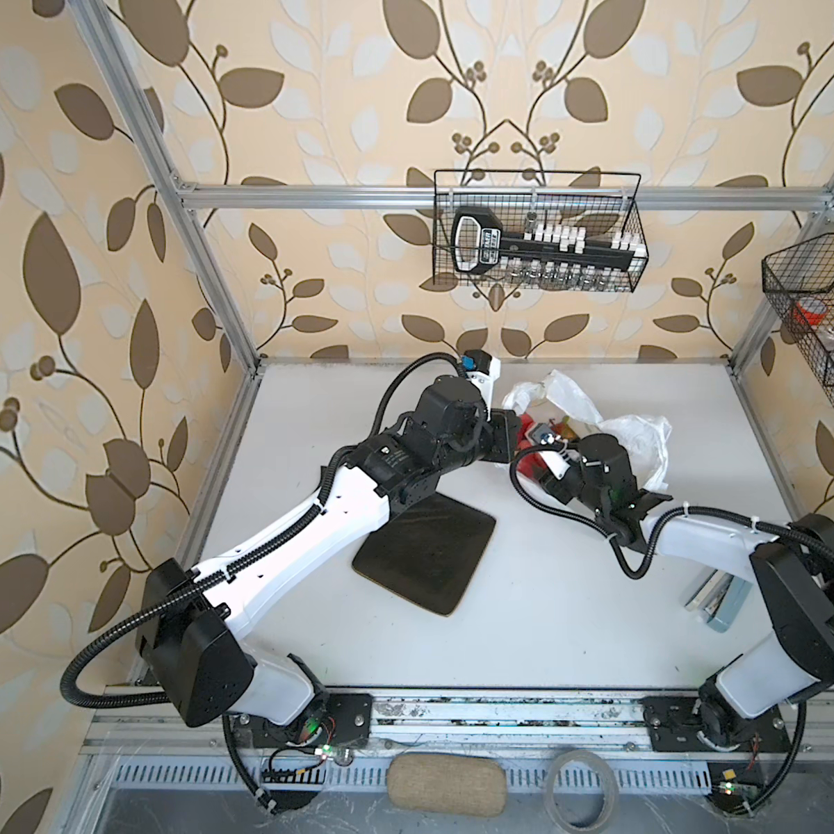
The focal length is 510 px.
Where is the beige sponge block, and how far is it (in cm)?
(461, 778), 67.8 cm
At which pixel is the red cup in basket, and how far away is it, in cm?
(809, 311), 89.3 cm
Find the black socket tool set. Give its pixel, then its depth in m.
(481, 246), 0.863 m
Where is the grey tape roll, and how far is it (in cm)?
(609, 780), 71.3 cm
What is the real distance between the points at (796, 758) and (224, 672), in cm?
75.7
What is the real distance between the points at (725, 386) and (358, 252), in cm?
87.9
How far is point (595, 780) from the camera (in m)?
0.710
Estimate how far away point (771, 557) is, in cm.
47.4
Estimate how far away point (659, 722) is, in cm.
74.1
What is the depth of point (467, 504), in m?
0.976
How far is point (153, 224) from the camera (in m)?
0.920
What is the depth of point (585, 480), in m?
0.737
